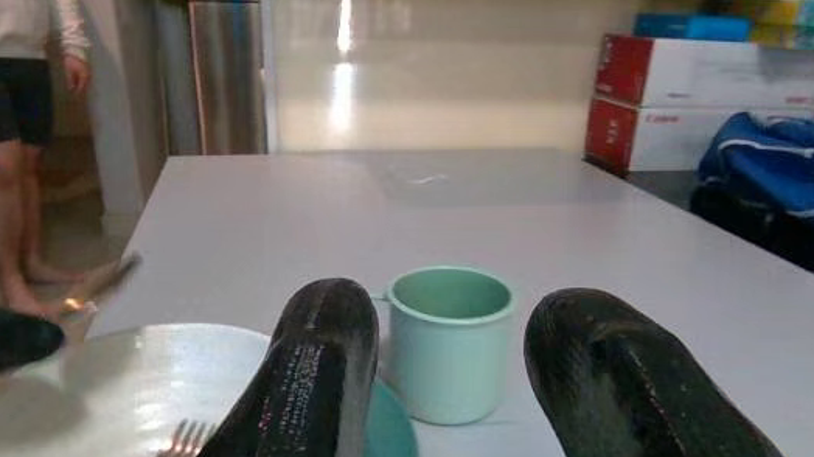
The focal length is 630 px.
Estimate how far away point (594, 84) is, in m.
1.069
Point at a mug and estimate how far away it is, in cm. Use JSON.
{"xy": [448, 339], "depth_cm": 35.0}
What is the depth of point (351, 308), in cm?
8.9
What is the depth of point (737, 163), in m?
0.798
